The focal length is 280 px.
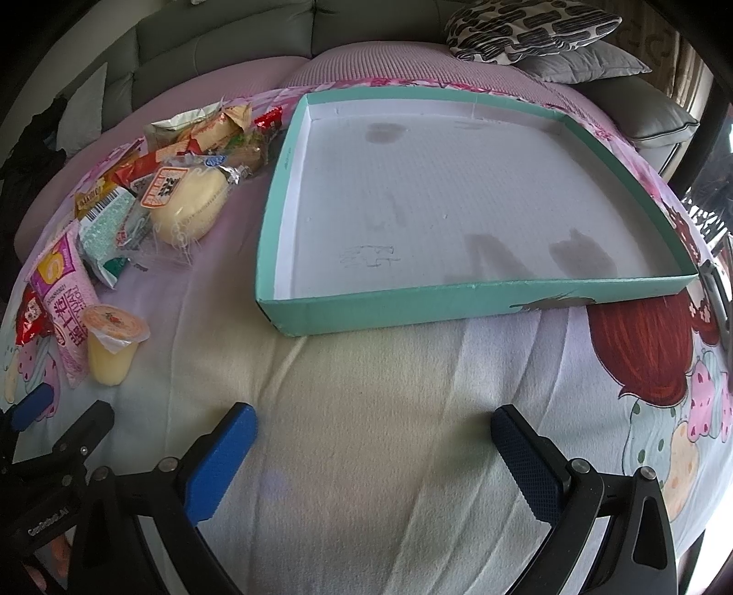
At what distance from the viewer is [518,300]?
4.08 inches

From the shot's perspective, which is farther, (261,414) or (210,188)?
(210,188)

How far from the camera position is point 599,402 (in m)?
0.099

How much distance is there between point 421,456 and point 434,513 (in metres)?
0.024

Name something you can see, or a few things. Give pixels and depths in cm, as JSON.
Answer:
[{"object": "shallow teal cardboard box", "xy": [458, 306], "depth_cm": 10.5}, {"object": "cartoon-printed bedsheet", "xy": [366, 389], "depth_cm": 10.8}]

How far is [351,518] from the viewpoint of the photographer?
0.085 metres

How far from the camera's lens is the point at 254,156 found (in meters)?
0.166

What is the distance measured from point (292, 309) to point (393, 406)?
5.2 centimetres

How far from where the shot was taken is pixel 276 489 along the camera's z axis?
0.090 meters

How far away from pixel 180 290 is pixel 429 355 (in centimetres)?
13.7

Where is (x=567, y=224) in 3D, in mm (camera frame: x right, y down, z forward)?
(128, -65, 144)

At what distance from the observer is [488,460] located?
9.3 cm

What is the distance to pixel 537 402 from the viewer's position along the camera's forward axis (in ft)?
0.335

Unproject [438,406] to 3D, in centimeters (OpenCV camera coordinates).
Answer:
(2.6, 3.2, 10.4)

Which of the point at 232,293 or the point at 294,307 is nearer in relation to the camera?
the point at 294,307

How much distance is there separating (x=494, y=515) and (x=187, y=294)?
0.592ft

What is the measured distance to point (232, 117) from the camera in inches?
6.77

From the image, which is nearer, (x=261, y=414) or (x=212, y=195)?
(x=261, y=414)
